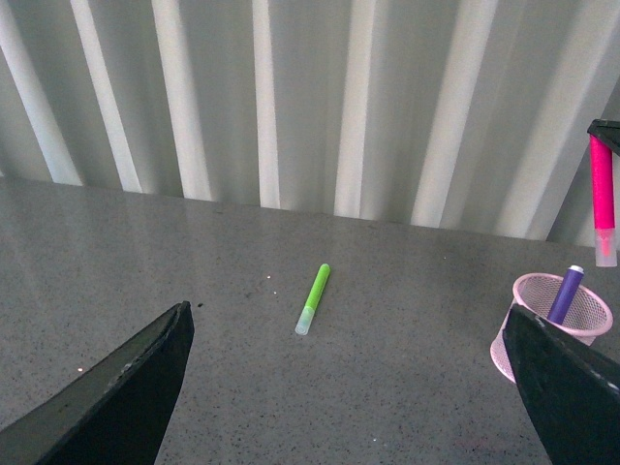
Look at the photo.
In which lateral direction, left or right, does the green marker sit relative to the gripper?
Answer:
left
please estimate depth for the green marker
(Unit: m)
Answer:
0.475 m
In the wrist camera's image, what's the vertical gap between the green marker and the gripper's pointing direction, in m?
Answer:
0.257 m down
